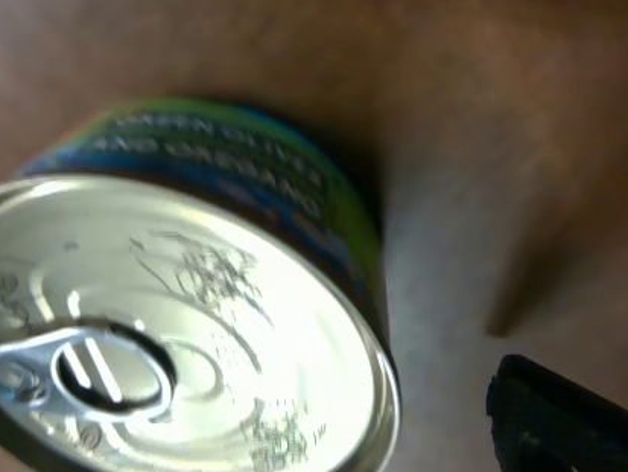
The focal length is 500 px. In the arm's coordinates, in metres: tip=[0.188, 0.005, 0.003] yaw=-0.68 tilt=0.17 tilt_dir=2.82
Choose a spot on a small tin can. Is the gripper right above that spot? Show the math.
Small tin can: pixel (158, 347)
Going straight down, the gripper lands at: (246, 385)
Gap right in the image: about -0.010 m
Gap up in the image: about 0.024 m
Image right, in the arm's axes = (cos(yaw), sin(yaw)) = (cos(-0.68), sin(-0.68)) = (0.778, -0.629)
Image up, in the arm's axes = (-sin(yaw), cos(yaw)) = (0.629, 0.778)
Move = gap right * image right + gap up * image up = -0.010 * (0.778, -0.629) + 0.024 * (0.629, 0.778) = (0.007, 0.025) m
Target = tip + move = (0.188, 0.005) + (0.007, 0.025) = (0.195, 0.030) m
Distance to move = sqrt(0.007^2 + 0.025^2) = 0.026 m
Lined up (within 0.02 m)? 0.026 >= 0.02, so no
